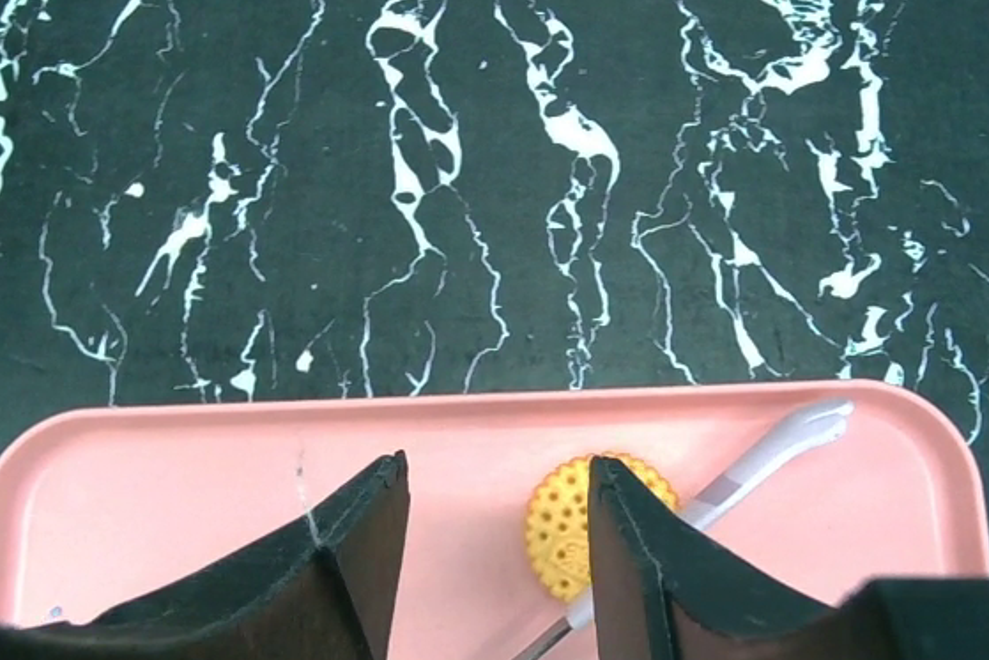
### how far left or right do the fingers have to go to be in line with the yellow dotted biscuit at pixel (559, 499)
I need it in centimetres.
My estimate is 1.7cm to the right.

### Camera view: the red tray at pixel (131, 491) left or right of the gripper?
Going by the photo, left.

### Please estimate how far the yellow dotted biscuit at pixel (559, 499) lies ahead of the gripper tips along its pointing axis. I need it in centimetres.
Around 3.8cm to go.

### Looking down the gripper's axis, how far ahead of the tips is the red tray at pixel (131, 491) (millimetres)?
I'd say 50mm.

